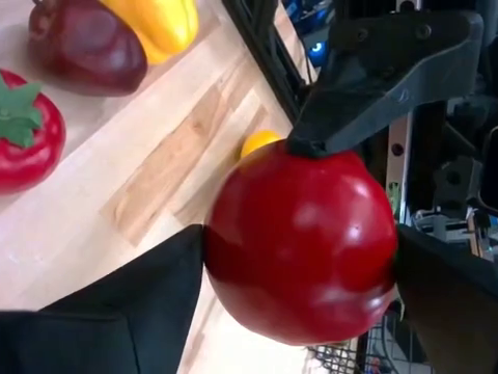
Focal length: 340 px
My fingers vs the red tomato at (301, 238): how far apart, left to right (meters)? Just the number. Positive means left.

0.003

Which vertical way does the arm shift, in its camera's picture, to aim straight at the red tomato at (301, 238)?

up

